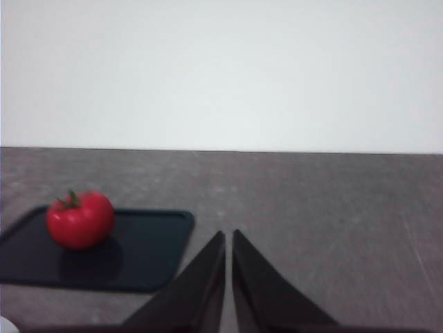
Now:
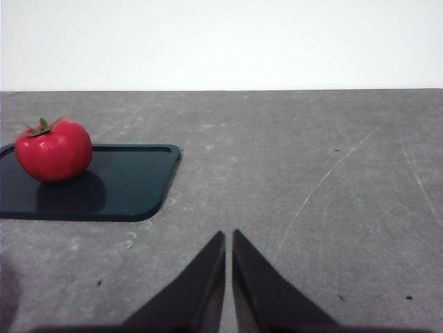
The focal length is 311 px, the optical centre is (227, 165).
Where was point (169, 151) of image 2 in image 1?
[184, 218]
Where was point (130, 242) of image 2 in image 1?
hidden
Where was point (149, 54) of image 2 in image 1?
[167, 118]
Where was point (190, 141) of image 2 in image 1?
[203, 207]
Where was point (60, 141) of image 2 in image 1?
[86, 214]
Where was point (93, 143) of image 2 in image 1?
[114, 208]
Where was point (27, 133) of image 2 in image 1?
[57, 205]
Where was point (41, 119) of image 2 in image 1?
[71, 191]
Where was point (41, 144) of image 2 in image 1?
[70, 217]
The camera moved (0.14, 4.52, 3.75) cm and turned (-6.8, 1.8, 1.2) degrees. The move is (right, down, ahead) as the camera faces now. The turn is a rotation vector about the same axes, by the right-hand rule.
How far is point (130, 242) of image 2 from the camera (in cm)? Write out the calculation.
Match in image 1: hidden, so can't triangulate
Estimated depth ≈ 30.2 cm
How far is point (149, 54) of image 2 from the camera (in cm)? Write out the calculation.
Match in image 1: (167, 118)
Lens distortion: small
Corrected for the turn = (167, 118) rotated by (6.8, -1.8, -1.2) degrees = (154, 80)
Parallax in y = 80 - 54 = 26 px
Pixels from centre = 80 - 165 = -85 px
Depth = (focal length * move down - pixels from centre * move ahead) / parallax = (311 * 4.52 - (-85) * 3.75) / 26 = (1405.72 - (-318.75)) / 26 = 1724.47 / 26 = 66.3 cm
